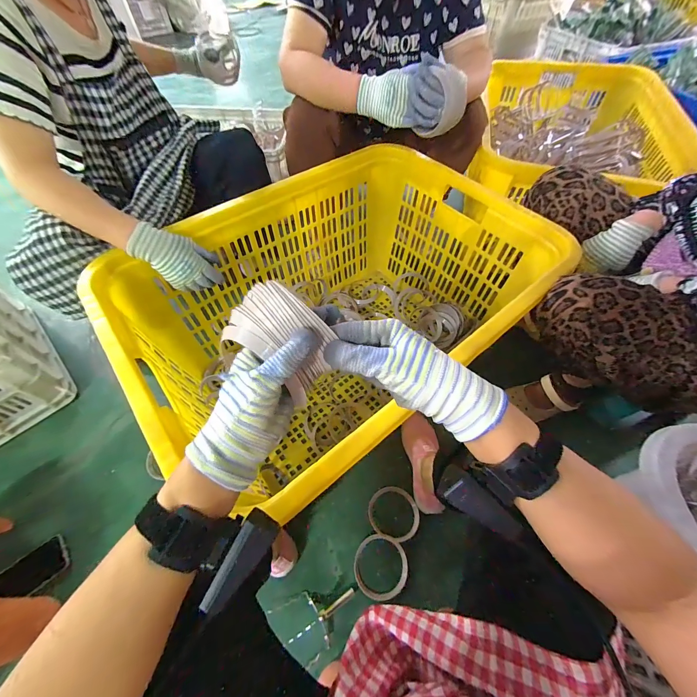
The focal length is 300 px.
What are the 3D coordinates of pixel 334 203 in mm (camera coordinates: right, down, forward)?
(-38, -402, 846)

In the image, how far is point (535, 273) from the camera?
2.300ft

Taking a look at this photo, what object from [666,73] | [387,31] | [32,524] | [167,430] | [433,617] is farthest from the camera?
[666,73]

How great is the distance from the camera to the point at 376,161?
2.643 feet

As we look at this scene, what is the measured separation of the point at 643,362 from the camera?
20.62 inches

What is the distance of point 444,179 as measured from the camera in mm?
763

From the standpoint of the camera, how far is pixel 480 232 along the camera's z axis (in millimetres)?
772

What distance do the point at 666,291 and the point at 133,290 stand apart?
3.337ft

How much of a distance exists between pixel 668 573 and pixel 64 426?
1.15m

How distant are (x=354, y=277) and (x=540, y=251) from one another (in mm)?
596

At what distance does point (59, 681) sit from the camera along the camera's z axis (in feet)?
0.57

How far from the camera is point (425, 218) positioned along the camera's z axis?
882 mm

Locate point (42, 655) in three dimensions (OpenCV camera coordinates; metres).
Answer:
(-0.182, 0.183, 0.181)

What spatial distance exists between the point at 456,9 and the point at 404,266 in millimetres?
636

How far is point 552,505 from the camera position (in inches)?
9.39

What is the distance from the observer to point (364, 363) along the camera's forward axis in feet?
0.83

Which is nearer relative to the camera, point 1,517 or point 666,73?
point 1,517

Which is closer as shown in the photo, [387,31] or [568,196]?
[568,196]

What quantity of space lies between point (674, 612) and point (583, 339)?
0.40 metres

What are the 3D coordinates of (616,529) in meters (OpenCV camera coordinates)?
(0.203, 0.136, 0.230)

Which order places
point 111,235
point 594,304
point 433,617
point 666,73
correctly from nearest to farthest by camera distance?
point 433,617, point 594,304, point 111,235, point 666,73

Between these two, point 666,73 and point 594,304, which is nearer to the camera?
point 594,304

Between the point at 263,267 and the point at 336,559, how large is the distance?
728 mm
